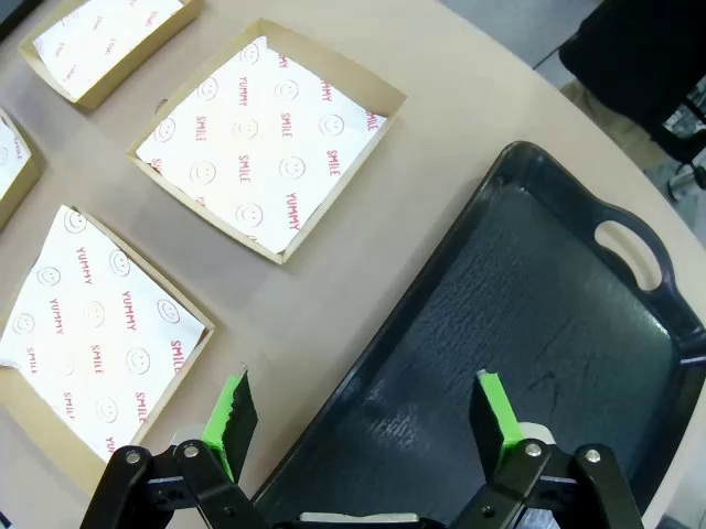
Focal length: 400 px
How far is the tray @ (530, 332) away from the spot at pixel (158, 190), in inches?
10.9 inches.
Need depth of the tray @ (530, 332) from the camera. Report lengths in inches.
10.3 inches.
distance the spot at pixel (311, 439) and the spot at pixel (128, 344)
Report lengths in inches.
5.3 inches.
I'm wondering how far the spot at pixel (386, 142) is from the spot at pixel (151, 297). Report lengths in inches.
7.6 inches.
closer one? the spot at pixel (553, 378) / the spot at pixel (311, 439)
The spot at pixel (311, 439).
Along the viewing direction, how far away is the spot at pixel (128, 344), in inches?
9.1 inches.
